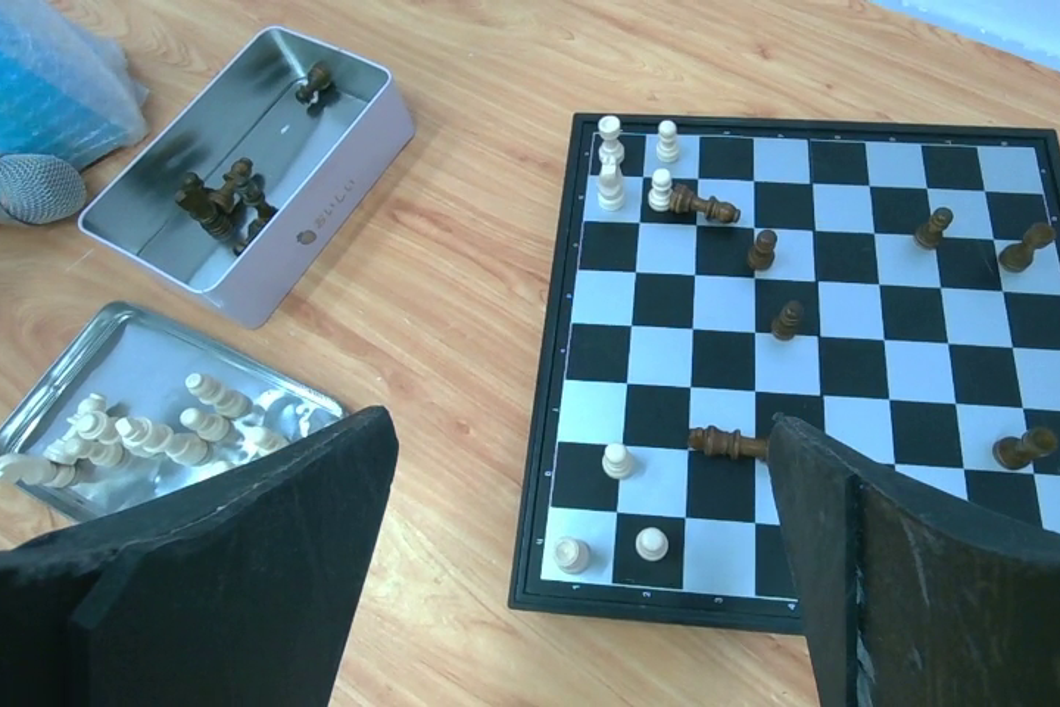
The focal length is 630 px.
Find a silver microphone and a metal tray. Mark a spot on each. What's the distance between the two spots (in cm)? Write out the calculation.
Silver microphone: at (36, 190), depth: about 41.4 cm
Metal tray: at (131, 357), depth: about 39.9 cm
Difference across the image: about 13.3 cm
Depth difference = 41.4 - 39.9 = 1.5 cm
Distance = sqrt(difference across the image^2 + depth difference^2) = sqrt(13.3^2 + 1.5^2) = 13.4 cm
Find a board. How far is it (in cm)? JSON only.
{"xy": [947, 354], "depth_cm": 35.3}
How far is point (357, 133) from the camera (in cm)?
40.6
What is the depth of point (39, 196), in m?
0.416
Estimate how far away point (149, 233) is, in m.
0.427
